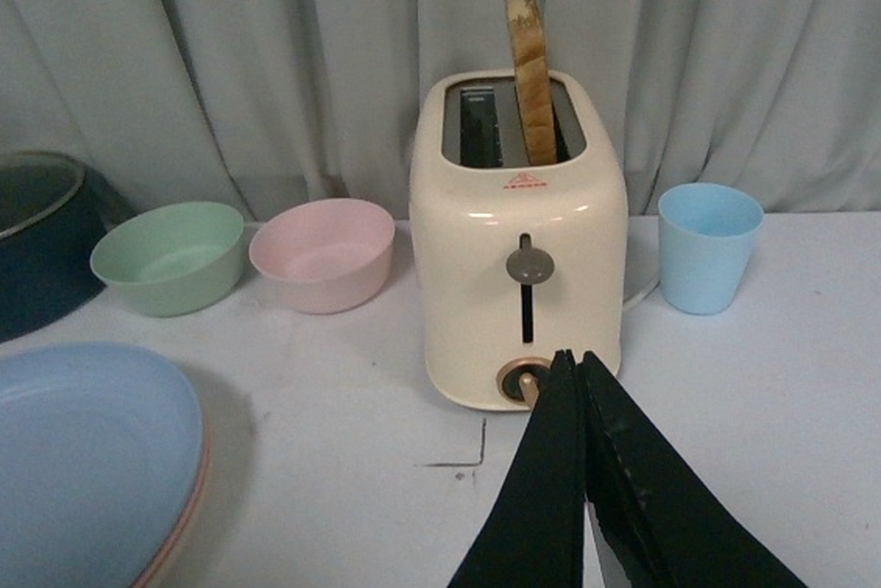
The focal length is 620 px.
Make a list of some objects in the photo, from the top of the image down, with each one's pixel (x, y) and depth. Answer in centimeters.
1. dark blue pot: [50, 222], 47.8 cm
2. blue plastic cup: [707, 231], 49.4 cm
3. pink bowl: [321, 256], 54.7 cm
4. green bowl: [176, 259], 55.5 cm
5. cream toaster: [518, 264], 31.3 cm

